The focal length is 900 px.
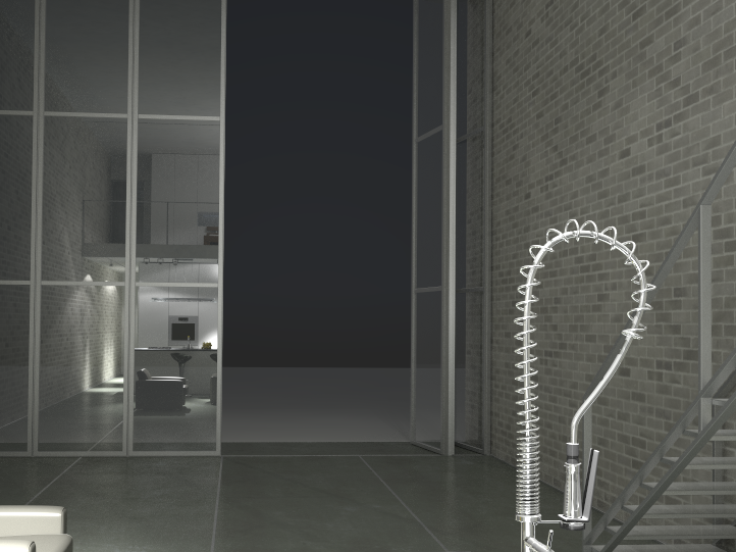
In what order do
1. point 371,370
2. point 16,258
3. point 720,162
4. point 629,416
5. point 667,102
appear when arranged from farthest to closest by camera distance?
point 371,370 → point 16,258 → point 629,416 → point 667,102 → point 720,162

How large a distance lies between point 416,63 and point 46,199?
5065 millimetres

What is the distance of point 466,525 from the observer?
707 centimetres

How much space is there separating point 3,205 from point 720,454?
8.08m

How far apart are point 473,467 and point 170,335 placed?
12.4ft

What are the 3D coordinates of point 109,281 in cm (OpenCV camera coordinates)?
(-302, 6, 1042)

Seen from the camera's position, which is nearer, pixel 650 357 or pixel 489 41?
pixel 650 357

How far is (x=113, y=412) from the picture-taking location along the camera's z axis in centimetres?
1035

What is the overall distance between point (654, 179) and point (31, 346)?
23.2 ft

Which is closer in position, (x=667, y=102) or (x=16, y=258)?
(x=667, y=102)

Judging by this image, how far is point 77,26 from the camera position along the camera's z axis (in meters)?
10.5

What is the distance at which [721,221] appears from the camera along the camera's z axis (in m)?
5.95

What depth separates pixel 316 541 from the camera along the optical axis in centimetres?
646

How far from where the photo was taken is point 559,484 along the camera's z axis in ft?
28.5

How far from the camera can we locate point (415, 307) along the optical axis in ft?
38.9

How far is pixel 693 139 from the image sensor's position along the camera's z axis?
633 cm

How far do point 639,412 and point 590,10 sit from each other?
358cm

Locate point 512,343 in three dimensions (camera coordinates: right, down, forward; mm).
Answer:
(1616, 759, 10252)

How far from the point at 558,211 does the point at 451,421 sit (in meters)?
3.23

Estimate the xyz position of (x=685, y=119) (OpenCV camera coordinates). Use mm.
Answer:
(2199, -1080, 6445)

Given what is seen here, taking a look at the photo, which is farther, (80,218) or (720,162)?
(80,218)

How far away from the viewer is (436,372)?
11.1 metres

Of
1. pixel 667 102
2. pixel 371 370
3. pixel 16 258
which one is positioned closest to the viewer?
pixel 667 102
